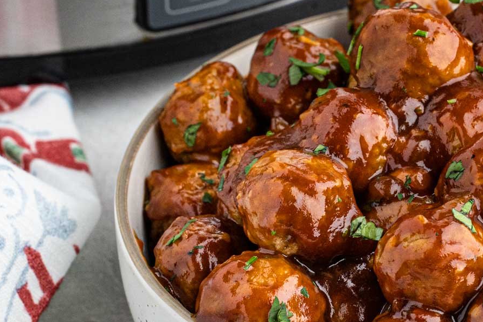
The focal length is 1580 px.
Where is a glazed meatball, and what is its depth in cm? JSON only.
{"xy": [302, 207], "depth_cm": 45.3}
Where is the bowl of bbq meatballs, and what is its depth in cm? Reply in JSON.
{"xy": [443, 240], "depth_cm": 43.8}
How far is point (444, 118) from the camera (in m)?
0.48
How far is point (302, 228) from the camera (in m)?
0.46
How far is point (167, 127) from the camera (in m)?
0.52
